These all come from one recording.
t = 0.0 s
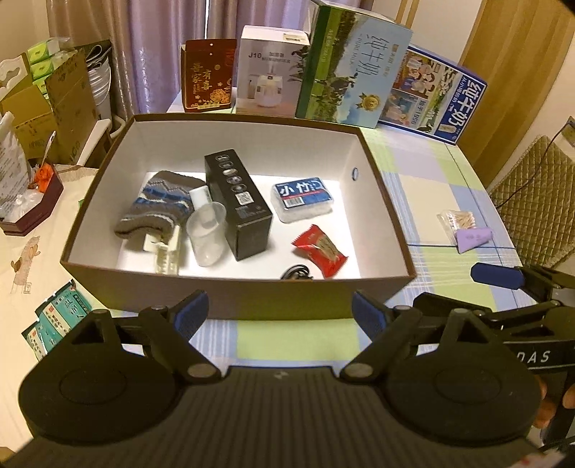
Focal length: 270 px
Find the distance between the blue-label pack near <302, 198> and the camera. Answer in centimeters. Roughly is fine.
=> roughly 39 centimeters
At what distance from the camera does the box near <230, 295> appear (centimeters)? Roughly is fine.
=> roughly 23 centimeters
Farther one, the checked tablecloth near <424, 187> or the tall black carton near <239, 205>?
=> the checked tablecloth
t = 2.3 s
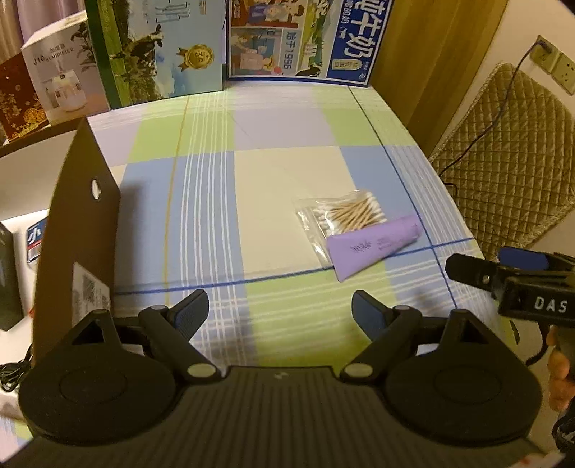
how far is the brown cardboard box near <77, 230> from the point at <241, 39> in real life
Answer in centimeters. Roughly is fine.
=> roughly 39 centimeters
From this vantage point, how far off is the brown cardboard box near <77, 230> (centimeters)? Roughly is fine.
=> roughly 16 centimeters
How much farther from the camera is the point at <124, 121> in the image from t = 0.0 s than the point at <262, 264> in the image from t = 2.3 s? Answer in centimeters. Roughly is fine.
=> 107 centimeters
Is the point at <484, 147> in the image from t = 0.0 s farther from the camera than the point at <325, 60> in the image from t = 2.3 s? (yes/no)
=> yes
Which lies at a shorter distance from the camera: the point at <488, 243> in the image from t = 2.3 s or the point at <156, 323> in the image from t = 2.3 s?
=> the point at <156, 323> in the image from t = 2.3 s
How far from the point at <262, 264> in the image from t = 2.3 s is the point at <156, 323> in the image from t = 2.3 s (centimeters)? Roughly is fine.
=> roughly 18 centimeters
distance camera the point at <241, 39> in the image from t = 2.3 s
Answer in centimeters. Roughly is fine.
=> roughly 36 centimeters
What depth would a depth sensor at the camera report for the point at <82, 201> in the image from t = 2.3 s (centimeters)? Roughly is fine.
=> roughly 18 centimeters
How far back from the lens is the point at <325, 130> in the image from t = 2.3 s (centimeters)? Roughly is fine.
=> roughly 38 centimeters
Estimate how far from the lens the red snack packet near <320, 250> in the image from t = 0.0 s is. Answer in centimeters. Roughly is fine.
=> roughly 34 centimeters
